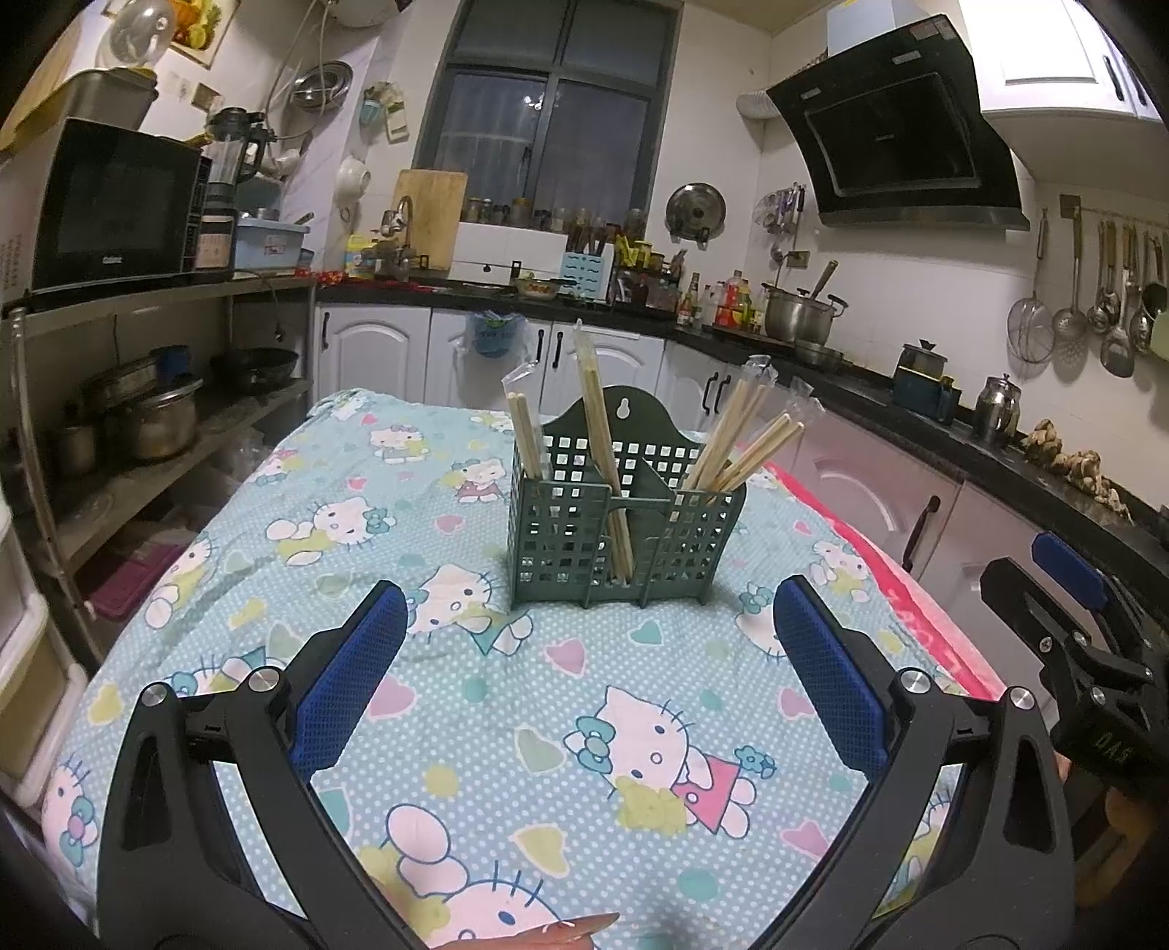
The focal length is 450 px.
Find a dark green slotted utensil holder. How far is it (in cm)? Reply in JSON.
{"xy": [557, 529], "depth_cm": 31.8}
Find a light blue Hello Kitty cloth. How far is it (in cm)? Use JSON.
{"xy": [538, 763], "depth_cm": 20.7}
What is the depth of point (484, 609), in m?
0.321
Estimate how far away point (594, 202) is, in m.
1.914
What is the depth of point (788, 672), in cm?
29.7
